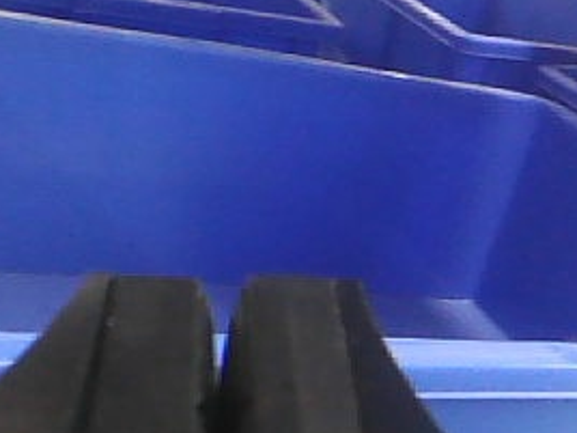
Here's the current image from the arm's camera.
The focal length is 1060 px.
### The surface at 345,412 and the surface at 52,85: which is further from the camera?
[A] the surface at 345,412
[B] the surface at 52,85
[B]

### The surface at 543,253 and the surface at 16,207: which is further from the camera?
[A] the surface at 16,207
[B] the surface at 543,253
[B]

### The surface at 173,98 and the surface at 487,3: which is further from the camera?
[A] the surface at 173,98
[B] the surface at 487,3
[B]

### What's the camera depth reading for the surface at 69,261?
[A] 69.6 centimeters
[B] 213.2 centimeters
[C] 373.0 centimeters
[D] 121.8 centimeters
[A]

